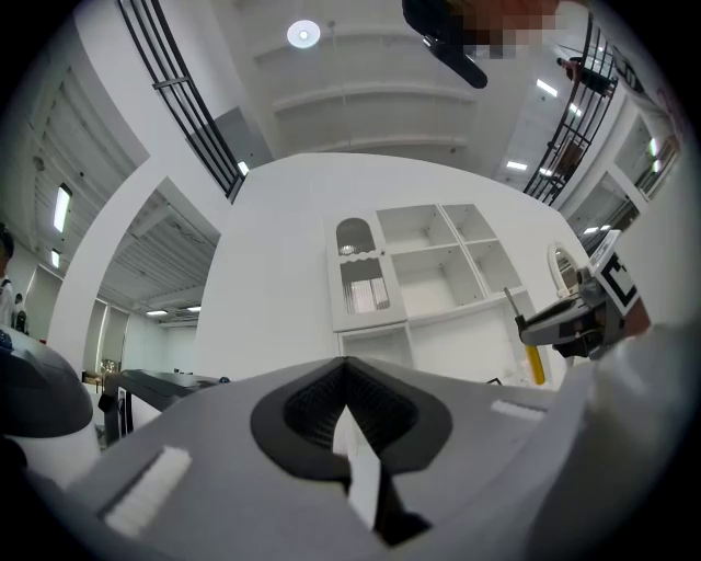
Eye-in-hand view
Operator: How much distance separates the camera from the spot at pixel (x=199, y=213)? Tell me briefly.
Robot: Roughly 1.142 m.
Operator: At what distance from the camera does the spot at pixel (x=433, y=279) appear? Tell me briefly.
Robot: The depth is 0.945 m.
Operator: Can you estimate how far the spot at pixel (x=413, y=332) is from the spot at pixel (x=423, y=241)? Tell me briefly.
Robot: It comes to 0.625 m.
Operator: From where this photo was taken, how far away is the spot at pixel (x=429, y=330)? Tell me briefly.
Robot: 0.829 m, roughly.
